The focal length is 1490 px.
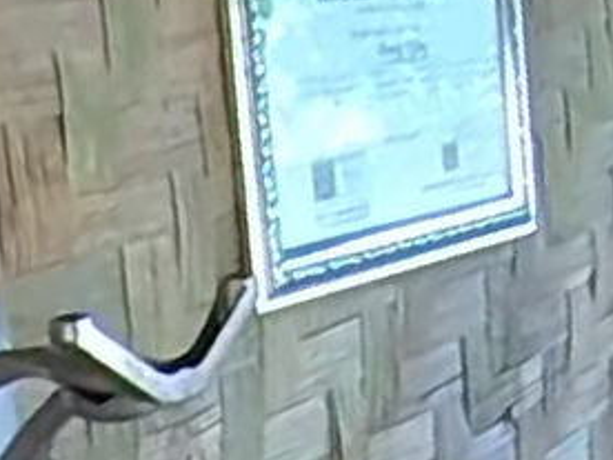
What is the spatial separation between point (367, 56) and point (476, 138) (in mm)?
143

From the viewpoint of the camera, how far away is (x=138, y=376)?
53.1 centimetres

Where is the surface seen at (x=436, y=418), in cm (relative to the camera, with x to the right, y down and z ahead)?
(10.1, 14.7, 115.8)

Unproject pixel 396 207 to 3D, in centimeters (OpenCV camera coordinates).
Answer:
(6.5, -1.6, 108.8)

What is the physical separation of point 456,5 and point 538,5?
144mm

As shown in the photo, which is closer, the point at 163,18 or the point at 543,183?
the point at 163,18

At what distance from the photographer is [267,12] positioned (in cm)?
96.7

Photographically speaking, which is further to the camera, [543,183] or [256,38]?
[543,183]

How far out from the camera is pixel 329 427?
3.456 ft

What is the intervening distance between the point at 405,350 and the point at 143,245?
294 millimetres

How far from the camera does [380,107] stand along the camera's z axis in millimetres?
1072

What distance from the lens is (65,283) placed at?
2.777 feet

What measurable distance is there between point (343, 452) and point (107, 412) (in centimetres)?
52.7

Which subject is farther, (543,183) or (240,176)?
(543,183)

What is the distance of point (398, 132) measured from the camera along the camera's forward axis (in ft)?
3.582

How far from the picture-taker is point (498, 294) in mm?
1227

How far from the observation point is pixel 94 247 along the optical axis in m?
0.863

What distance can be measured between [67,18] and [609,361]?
71.8cm

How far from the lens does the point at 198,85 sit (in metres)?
0.934

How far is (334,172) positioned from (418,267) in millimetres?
134

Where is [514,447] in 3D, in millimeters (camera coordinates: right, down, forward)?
(175, 183, 1252)
